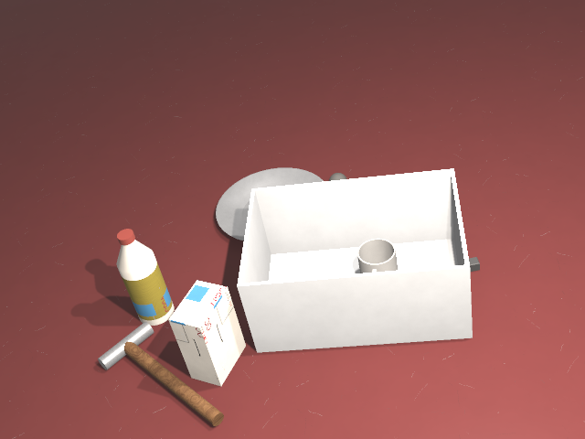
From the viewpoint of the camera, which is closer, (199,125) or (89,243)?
(89,243)

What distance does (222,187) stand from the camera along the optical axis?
5.984ft

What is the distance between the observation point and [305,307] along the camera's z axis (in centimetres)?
134.8

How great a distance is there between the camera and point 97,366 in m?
1.472

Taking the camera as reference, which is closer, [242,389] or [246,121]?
[242,389]

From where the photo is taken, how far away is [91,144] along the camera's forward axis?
2060mm

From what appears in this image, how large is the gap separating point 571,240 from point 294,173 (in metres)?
0.610

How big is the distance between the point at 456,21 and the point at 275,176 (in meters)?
0.803

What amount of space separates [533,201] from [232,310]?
26.11 inches

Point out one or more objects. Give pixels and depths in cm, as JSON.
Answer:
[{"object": "bottle", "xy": [143, 280], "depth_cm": 145.2}, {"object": "box", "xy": [207, 332], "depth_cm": 131.4}]

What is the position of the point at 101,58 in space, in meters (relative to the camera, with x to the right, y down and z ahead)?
(-0.584, -0.492, 2.430)

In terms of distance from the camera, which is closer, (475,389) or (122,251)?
(475,389)

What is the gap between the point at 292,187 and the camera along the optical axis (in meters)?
1.504

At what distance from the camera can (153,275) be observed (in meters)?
1.462

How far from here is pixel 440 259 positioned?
5.013 feet

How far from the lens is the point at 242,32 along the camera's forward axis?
2.400m

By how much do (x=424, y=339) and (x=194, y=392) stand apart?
407 mm

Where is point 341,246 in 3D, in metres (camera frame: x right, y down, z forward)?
(0.098, 0.054, 1.595)
